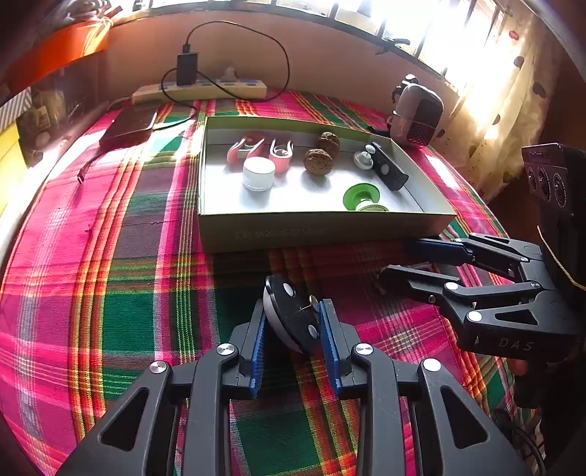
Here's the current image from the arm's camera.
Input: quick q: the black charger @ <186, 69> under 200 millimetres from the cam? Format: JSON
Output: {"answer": false}
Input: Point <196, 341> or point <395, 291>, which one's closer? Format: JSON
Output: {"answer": "point <196, 341>"}
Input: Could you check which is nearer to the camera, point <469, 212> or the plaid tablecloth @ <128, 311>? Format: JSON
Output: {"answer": "plaid tablecloth @ <128, 311>"}
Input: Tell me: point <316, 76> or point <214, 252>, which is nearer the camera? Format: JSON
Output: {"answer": "point <214, 252>"}
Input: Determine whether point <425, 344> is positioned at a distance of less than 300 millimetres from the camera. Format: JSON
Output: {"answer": true}
